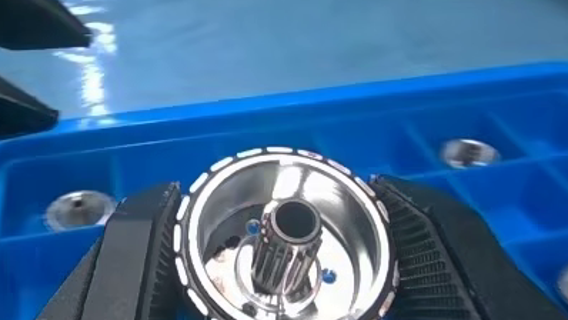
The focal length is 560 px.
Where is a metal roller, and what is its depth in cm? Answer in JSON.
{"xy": [286, 257], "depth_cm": 7.9}
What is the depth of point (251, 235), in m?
0.09
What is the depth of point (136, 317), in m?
0.07
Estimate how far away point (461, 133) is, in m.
0.34
